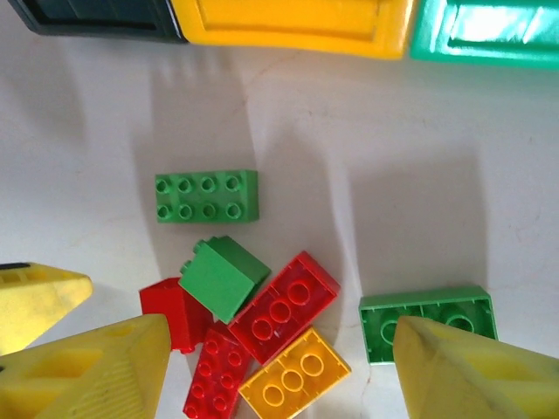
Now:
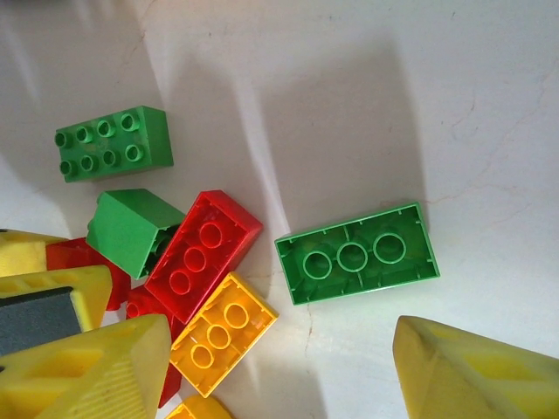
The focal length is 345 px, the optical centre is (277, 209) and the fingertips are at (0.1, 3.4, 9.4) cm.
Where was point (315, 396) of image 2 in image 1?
out of view
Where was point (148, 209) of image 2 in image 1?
[240, 262]
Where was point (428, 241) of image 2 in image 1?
[494, 327]
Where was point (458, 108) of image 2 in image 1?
[525, 216]
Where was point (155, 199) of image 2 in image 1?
[246, 253]
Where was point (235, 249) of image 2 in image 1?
[321, 309]
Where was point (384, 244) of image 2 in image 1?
[455, 324]
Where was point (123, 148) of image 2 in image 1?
[224, 205]
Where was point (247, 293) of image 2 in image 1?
[326, 347]
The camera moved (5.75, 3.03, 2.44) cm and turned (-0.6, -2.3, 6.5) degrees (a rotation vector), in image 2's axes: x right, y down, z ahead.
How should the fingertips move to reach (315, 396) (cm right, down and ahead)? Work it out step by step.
Match in image 1: out of view, so can't triangulate
Estimated depth ≈ 18.2 cm
Right of the camera = (x - centre x) × depth / focal length = (315 - 277) × 18.2 / 345 = 2.0 cm
Down from the camera = (y - centre y) × depth / focal length = (396 - 209) × 18.2 / 345 = 9.9 cm
Offset = (right, down, depth) - fingertips = (2.0, 9.9, 18.2) - (0.1, 3.4, 9.4) = (1.9, 6.5, 8.8) cm
Would closing now pinch that exact spot? no
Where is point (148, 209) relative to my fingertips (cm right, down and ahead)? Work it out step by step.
Match in image 1: (240, 262)
Lens distortion: small
With the camera's turn undone = (240, 262) rotated by (0.6, 2.3, -6.5) degrees = (260, 261)
Parallax in x = 260 - 148 = 112 px
Pixels from centre = 260 - 277 = -17 px
Depth = (focal length × move right - pixels from centre × move ahead) / parallax = (345 × 5.75 - (-17) × 2.44) / 112 = (1983.75 - (-41.48)) / 112 = 2025.23 / 112 = 18.1 cm
Right of the camera = (x - centre x) × depth / focal length = (148 - 277) × 18.1 / 345 = -6.8 cm
Down from the camera = (y - centre y) × depth / focal length = (209 - 209) × 18.1 / 345 = 0.0 cm
Offset = (right, down, depth) - fingertips = (-6.8, 0.0, 18.1) - (0.1, 3.4, 9.4) = (-6.9, -3.4, 8.7) cm
Would closing now pinch that exact spot? no
